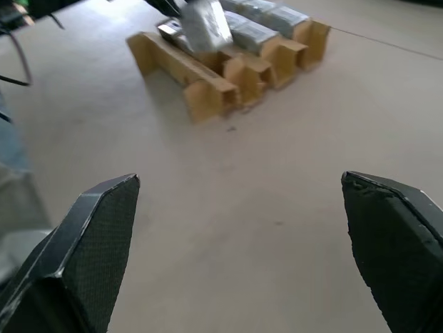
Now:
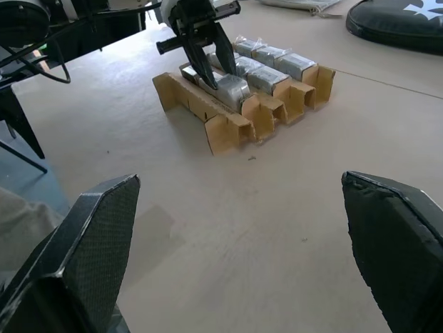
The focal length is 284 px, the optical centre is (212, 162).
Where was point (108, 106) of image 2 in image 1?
[83, 70]
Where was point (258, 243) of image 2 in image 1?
[237, 224]
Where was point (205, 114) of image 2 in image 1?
[185, 79]
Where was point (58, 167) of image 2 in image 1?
[28, 140]
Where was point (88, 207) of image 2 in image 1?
on the gripper
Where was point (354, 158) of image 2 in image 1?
[347, 128]
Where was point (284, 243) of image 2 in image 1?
[265, 224]
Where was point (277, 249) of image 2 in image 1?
[257, 230]
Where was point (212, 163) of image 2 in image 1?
[193, 133]
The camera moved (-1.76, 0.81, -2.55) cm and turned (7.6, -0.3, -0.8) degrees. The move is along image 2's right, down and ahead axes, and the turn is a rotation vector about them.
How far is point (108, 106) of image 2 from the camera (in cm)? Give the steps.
In image 1: (83, 70)
Lens distortion: small
With the camera's turn undone = (83, 70) rotated by (-7.6, 0.3, 0.8) degrees = (90, 109)
Disparity in x = 90 − 108 = -18 px
Pixels from centre = 90 − 212 = -122 px
Depth = (focal length × move right − pixels from centre × move ahead) ÷ disparity = (284 × (-1.76) − (-122) × (-2.55)) ÷ (-18) = (-499.84 − 311.1) ÷ (-18) = -810.94 ÷ (-18) = 45.1 cm
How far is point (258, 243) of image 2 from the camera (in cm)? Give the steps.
In image 1: (237, 224)
Lens distortion: small
With the camera's turn undone = (237, 224) rotated by (-7.6, 0.3, 0.8) degrees = (238, 265)
Disparity in y = 265 − 243 = 22 px
Pixels from centre = 265 − 162 = 103 px
Depth = (focal length × move down − pixels from centre × move ahead) ÷ disparity = (284 × 0.81 − 103 × (-2.55)) ÷ 22 = (230.04 − (-262.65)) ÷ 22 = 492.69 ÷ 22 = 22.4 cm
